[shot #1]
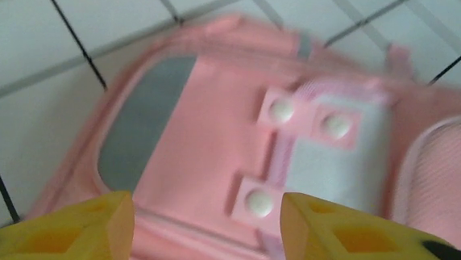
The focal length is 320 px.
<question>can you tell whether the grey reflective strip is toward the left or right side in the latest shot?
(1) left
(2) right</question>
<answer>(1)</answer>
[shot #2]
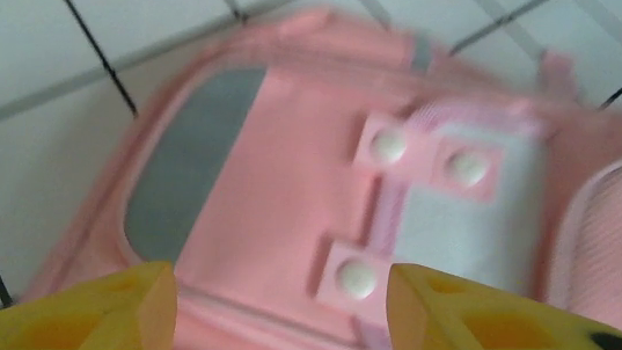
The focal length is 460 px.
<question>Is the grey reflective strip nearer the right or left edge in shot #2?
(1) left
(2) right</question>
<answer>(1)</answer>
